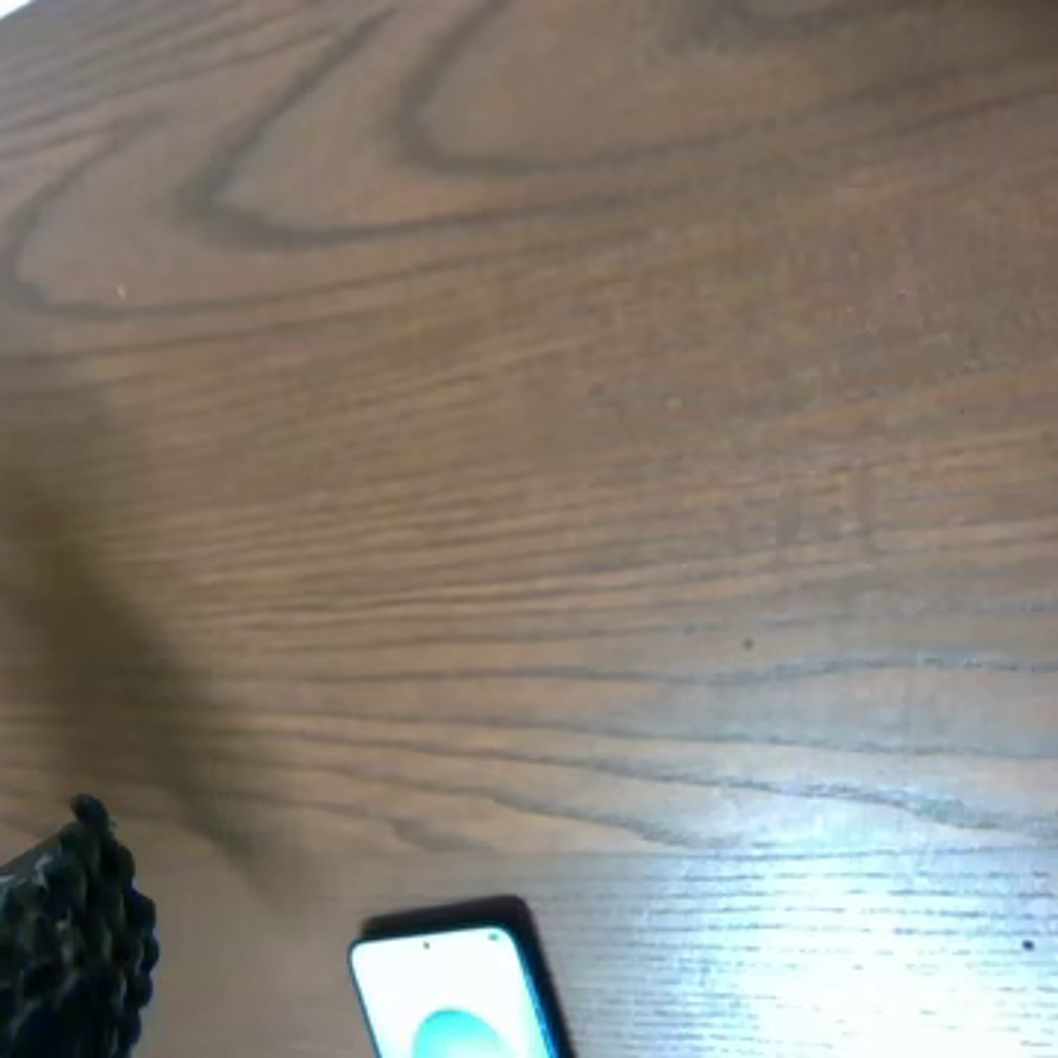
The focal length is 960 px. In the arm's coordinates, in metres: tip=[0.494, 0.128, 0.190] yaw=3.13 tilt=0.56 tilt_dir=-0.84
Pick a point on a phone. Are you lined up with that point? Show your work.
Phone: at (448, 980)
Spot straight below the gripper: (848, 633)
Error right in the image ≈ -0.133 m
Error up in the image ≈ -0.130 m
Image right, in the arm's axes = (cos(yaw), sin(yaw)) = (cos(3.13), sin(3.13)) = (-1.000, 0.012)
Image up, in the arm's axes = (-sin(yaw), cos(yaw)) = (-0.012, -1.000)
Move = error right * image right + error up * image up = -0.133 * (-1.000, 0.012) + (-0.130) * (-0.012, -1.000) = (0.135, 0.128) m
Goal = tip + move = (0.494, 0.128) + (0.135, 0.128) = (0.629, 0.256) m
Length of the move = sqrt(0.135^2 + 0.128^2) = 0.186 m
Lined up (within 0.02 m)? 0.186 >= 0.02, so no
